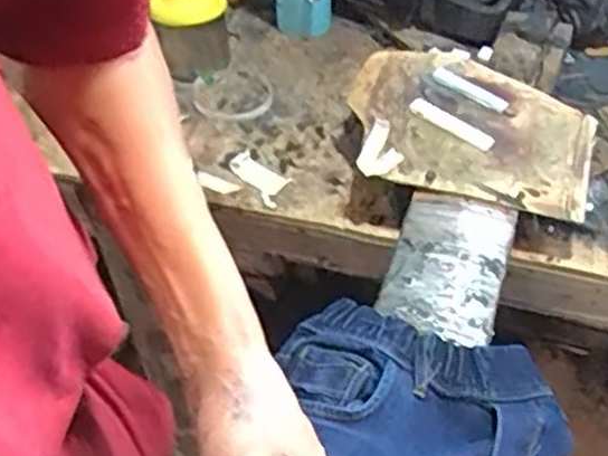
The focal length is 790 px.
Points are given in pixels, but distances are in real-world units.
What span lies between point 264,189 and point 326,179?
0.063m

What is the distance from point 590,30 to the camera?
0.918 metres

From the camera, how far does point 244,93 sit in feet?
2.954

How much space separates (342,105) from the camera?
86.8 centimetres

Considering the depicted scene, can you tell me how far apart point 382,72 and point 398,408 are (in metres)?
0.392

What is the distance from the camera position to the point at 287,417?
0.424m

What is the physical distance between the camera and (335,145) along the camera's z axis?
83.9cm

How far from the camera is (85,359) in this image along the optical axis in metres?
0.405

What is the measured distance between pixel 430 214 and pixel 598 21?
0.404 m

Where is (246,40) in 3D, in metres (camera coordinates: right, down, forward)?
(-0.060, -0.216, 0.966)

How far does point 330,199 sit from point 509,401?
0.981 ft

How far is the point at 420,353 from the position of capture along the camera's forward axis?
567 millimetres

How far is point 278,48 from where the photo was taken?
94.8 centimetres

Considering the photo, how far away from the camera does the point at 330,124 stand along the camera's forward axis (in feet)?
2.803

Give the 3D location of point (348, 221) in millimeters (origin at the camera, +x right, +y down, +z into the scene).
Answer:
(45, -5, 763)

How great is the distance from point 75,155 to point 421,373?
0.266m

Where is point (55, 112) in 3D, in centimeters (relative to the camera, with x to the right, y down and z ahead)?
(-12.5, -5.9, 44.8)
